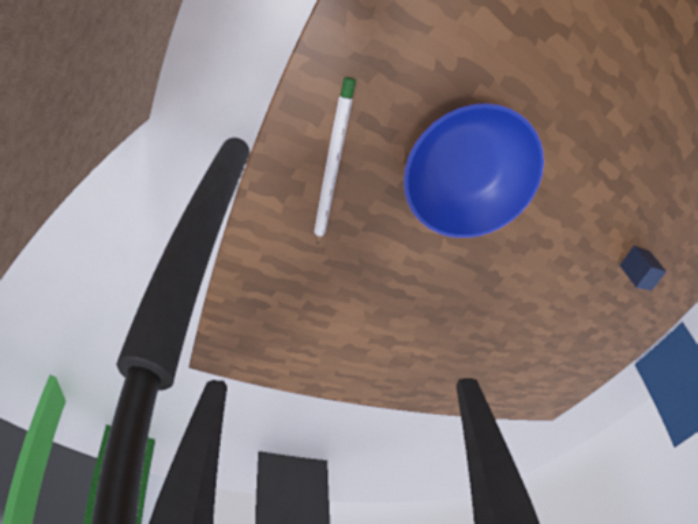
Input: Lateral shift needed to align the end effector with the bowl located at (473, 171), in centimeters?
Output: 11.2 cm right
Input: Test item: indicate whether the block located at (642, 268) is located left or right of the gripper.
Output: right
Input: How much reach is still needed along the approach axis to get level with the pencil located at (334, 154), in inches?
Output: 7.5 in
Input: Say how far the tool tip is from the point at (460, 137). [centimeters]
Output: 22.1 cm
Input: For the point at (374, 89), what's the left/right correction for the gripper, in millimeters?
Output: 25 mm right
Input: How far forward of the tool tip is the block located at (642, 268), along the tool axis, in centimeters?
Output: 18.0 cm
